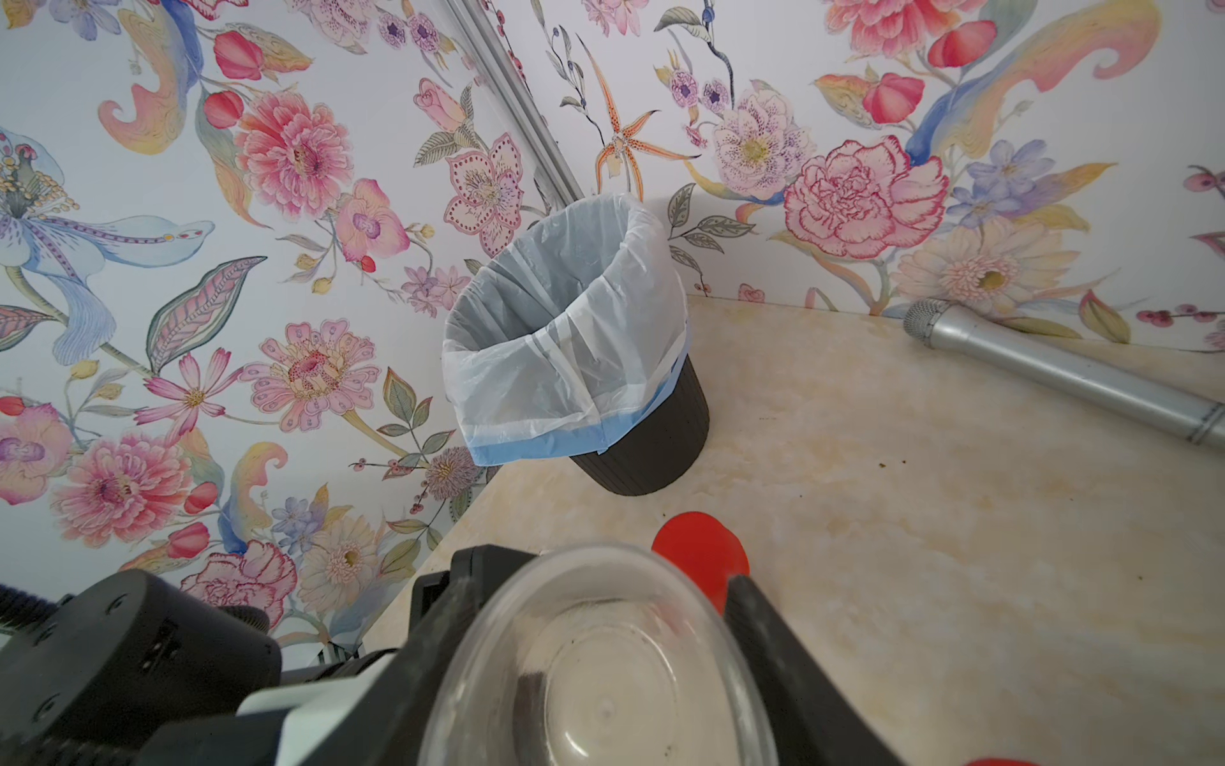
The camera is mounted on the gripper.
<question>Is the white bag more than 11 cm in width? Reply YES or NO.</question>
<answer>YES.</answer>
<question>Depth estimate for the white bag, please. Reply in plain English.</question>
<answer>Close to 34.3 cm.</answer>
